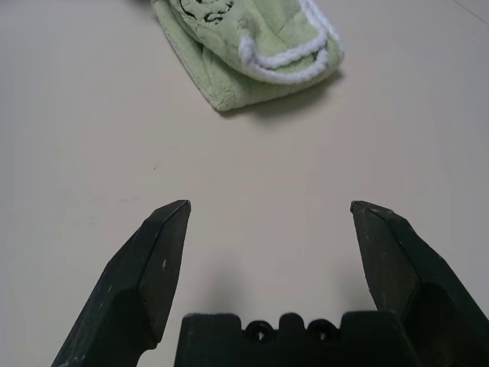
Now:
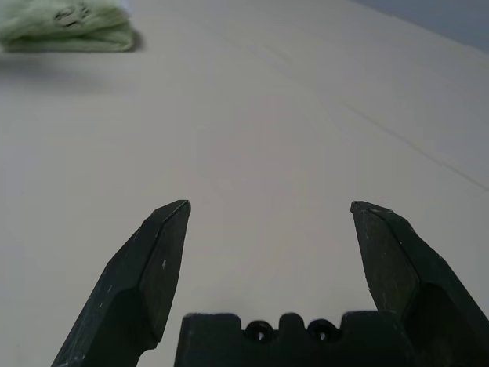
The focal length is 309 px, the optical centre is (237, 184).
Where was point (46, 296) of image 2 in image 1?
[163, 144]
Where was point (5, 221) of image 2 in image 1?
[131, 80]
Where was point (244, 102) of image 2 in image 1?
[357, 10]
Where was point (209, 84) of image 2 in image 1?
out of view
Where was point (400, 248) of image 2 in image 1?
on the gripper
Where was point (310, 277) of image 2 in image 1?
[400, 185]
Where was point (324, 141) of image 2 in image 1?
[441, 63]
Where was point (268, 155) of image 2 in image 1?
[375, 67]
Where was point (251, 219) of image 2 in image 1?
[349, 122]
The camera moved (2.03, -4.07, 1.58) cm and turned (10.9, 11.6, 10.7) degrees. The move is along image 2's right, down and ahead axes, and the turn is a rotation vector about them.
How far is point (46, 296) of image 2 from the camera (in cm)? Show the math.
Same point in image 1: (163, 144)
Lens distortion: small
With the camera's turn undone = (163, 144) rotated by (-10.9, -11.6, -10.7) degrees = (92, 224)
Parallax in y = 224 - 296 = -72 px
Pixels from centre = 224 - 184 = 40 px
Depth = (focal length * move down - pixels from centre * move ahead) / parallax = (309 * (-4.07) - 40 * 1.58) / (-72) = (-1257.63 - 63.2) / (-72) = -1320.83 / (-72) = 18.3 cm
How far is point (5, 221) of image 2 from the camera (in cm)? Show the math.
Same point in image 1: (131, 80)
Lens distortion: small
With the camera's turn undone = (131, 80) rotated by (-10.9, -11.6, -10.7) degrees = (47, 163)
Parallax in y = 163 - 221 = -58 px
Pixels from centre = 163 - 184 = -21 px
Depth = (focal length * move down - pixels from centre * move ahead) / parallax = (309 * (-4.07) - (-21) * 1.58) / (-58) = (-1257.63 - (-33.18)) / (-58) = -1224.45 / (-58) = 21.1 cm
